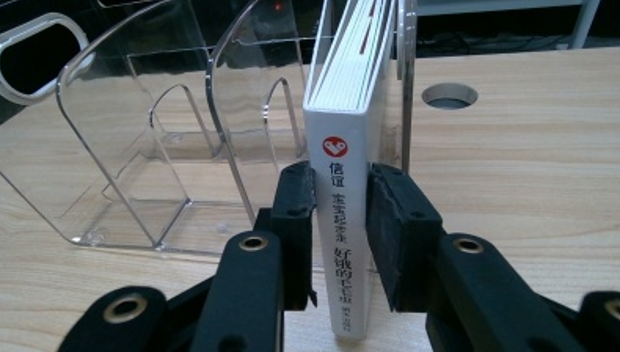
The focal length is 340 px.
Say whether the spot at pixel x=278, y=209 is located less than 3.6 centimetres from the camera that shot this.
No.
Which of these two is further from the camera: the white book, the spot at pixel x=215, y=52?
The spot at pixel x=215, y=52 sits farther back.
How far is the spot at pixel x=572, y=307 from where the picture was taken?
That's 16.3 centimetres.
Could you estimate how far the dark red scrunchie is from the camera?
No dark red scrunchie in view, so I can't say.
